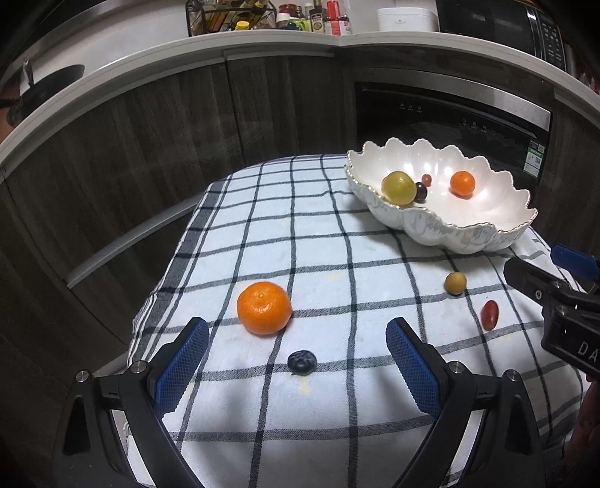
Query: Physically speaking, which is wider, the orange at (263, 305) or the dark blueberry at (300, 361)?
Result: the orange
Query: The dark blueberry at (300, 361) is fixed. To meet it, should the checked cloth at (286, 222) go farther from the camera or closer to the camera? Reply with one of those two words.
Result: closer
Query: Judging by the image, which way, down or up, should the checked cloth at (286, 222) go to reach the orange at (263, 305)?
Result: down
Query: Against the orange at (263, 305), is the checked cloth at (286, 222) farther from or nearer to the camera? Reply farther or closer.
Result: farther
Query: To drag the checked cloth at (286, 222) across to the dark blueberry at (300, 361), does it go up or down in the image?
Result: down
